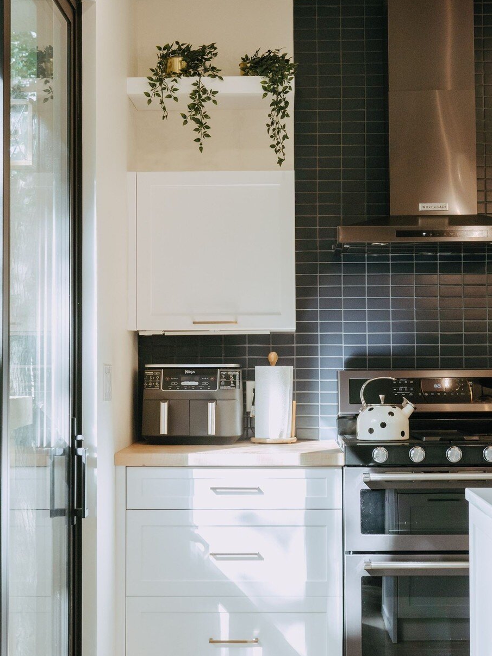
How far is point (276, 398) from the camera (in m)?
3.359
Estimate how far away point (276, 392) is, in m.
3.369
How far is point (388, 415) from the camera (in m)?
3.141
